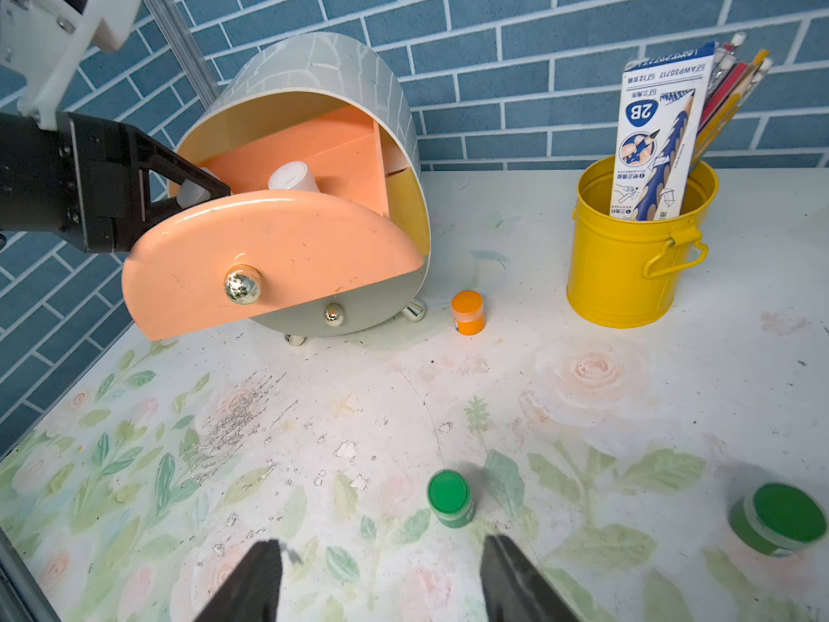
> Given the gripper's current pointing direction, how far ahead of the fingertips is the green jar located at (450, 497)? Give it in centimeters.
~14.4 centimeters
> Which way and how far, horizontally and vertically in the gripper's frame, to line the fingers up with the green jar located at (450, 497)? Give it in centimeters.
right 5.9 centimeters, down 14.0 centimeters
